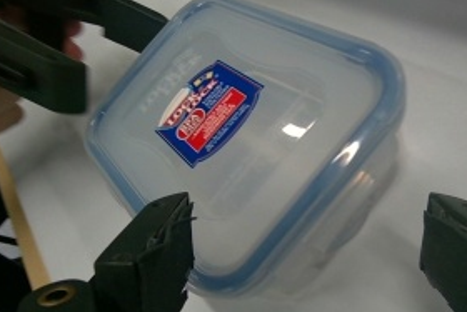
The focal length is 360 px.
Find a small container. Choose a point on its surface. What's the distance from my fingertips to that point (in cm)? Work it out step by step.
Where the fingertips would meet: pixel (304, 217), depth ~ 11.2 cm
Small container: pixel (249, 117), depth ~ 12.1 cm
Ahead = object depth - fingertip depth = 12.1 - 11.2 = 0.9 cm
Right of the fingertips ~ -1.8 cm
Down from the fingertips ~ -3.3 cm
Straight-line distance = sqrt(ahead**2 + right**2 + down**2) = sqrt(0.9**2 + (-1.8)**2 + (-3.3)**2) = 3.9 cm
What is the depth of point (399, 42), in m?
0.17
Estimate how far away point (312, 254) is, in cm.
14.8
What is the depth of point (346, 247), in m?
0.14
